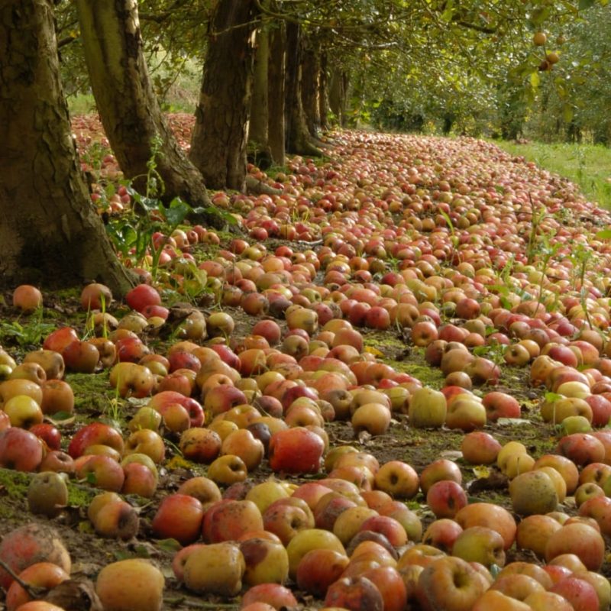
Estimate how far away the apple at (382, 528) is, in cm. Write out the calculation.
Opposite edges: (363, 521), (407, 542)
Actual span ≈ 14.2 cm
Apparent span = √((407 - 363)² + (542 - 521)²) = 49 px
Focal length ≈ 920 px
Distance = focal length · actual span / apparent span = 920 · 14.2 / 49 = 266.6 cm
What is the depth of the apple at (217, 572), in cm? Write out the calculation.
Opposite edges: (182, 569), (244, 569)
Actual span ≈ 16.3 cm
Apparent span = 244 - 182 = 62 px
Distance = focal length · actual span / apparent span = 920 · 16.3 / 62 = 241.9 cm
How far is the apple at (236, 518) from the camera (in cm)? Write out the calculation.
Opposite edges: (202, 521), (263, 521)
Actual span ≈ 17.6 cm
Apparent span = 263 - 202 = 61 px
Distance = focal length · actual span / apparent span = 920 · 17.6 / 61 = 265.4 cm
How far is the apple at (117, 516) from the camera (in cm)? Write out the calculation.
Opposite edges: (88, 516), (139, 516)
Actual span ≈ 14.6 cm
Apparent span = 139 - 88 = 51 px
Distance = focal length · actual span / apparent span = 920 · 14.6 / 51 = 263.4 cm
